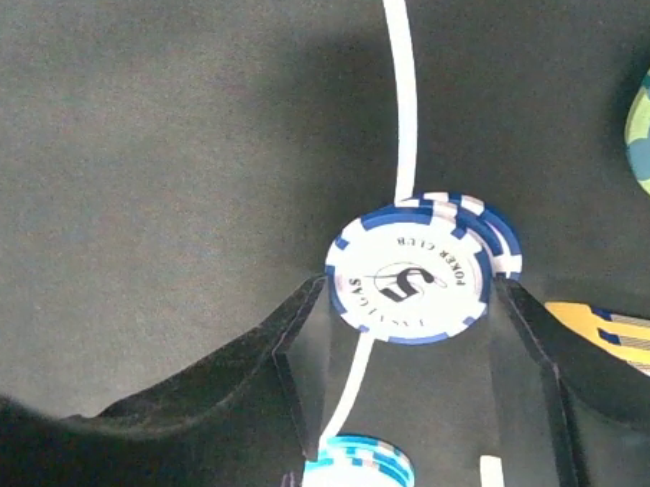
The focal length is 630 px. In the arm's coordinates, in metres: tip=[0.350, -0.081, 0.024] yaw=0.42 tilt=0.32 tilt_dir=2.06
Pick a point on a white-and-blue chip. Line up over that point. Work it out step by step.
White-and-blue chip: pixel (410, 279)
Going straight down, the gripper lands at: (411, 288)
Error right in the picture ~ 0.000 m
Error up in the picture ~ 0.003 m
Picture right, in the arm's axes = (cos(yaw), sin(yaw)) = (cos(0.42), sin(0.42)) = (0.913, 0.408)
Picture up, in the arm's axes = (-sin(yaw), cos(yaw)) = (-0.408, 0.913)
Move = error right * picture right + error up * picture up = 0.000 * (0.913, 0.408) + 0.003 * (-0.408, 0.913) = (-0.001, 0.003) m
Goal = tip + move = (0.350, -0.081) + (-0.001, 0.003) = (0.349, -0.078) m
Distance to move = sqrt((-0.001)**2 + 0.003**2) = 0.003 m
Lined up already (within 0.02 m)? 0.003 < 0.02, so yes
